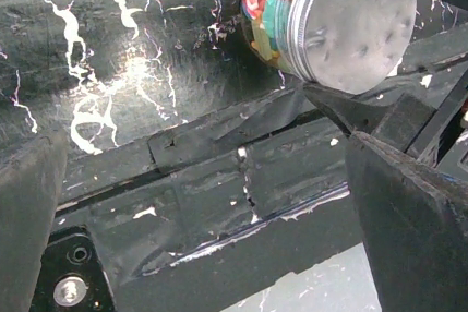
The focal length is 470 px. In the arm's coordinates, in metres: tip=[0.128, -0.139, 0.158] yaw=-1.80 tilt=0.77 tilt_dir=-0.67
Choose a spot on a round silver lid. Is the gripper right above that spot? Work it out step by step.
Round silver lid: pixel (359, 21)
Where the gripper would land: (112, 70)
Error right in the image ≈ 0.121 m
Error up in the image ≈ 0.031 m
Image right, in the arm's axes = (cos(yaw), sin(yaw)) = (cos(-1.80), sin(-1.80)) = (-0.227, -0.974)
Image up, in the arm's axes = (-sin(yaw), cos(yaw)) = (0.974, -0.227)
Move = error right · image right + error up · image up = 0.121 · (-0.227, -0.974) + 0.031 · (0.974, -0.227) = (0.003, -0.125) m
Target = tip + move = (0.128, -0.139) + (0.003, -0.125) = (0.131, -0.264) m
Distance to move = √(0.003² + (-0.125)²) = 0.125 m
Lined up (within 0.02 m)? 0.125 ≥ 0.02, so no
